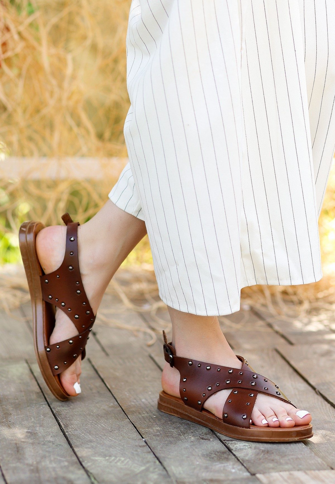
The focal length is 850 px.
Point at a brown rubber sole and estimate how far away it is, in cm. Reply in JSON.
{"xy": [38, 306], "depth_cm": 117.9}
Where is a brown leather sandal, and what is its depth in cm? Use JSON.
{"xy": [59, 297], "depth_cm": 116.5}
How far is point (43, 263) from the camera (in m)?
1.17
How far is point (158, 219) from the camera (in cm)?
103.9
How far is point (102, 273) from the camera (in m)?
1.17
